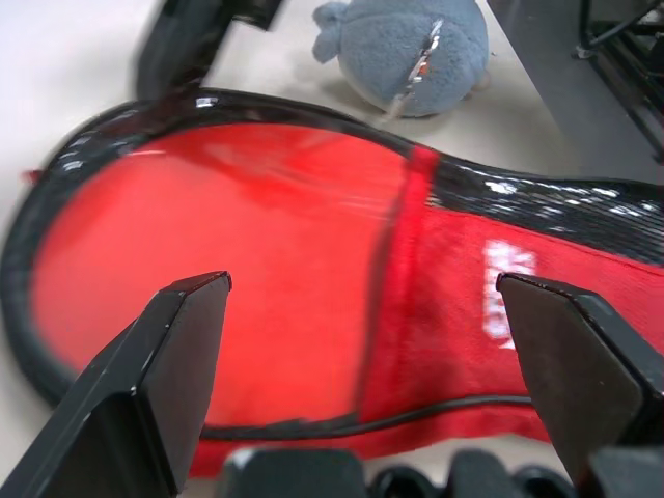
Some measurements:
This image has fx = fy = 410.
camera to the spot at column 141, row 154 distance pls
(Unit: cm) 19.6 cm
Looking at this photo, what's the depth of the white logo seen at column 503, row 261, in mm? 151 mm
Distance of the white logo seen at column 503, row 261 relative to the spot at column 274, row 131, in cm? 12.7 cm
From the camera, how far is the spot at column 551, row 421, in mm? 83 mm
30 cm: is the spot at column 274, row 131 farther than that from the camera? nope
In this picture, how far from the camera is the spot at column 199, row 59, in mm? 179 mm
